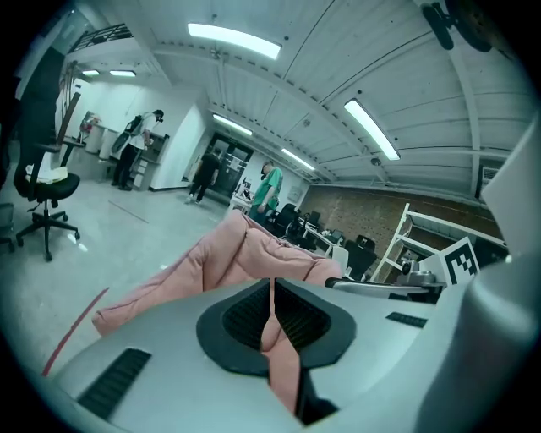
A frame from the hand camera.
Under 0.2 m from the camera, the spot at (265, 266)?
No
How far would I have to move to get from the spot at (232, 101) to the spot at (265, 266) in a straight line?
3.87 m
Report the depth value at the spot at (241, 227).
0.62 m
Find the difference in distance from the camera, the spot at (232, 101) versus the spot at (220, 262).
2.04 m
am i right that the spot at (193, 229) is further from camera than the spot at (327, 133)
No
Checking: how far is the spot at (379, 262) from my camera right now?
2.16 m
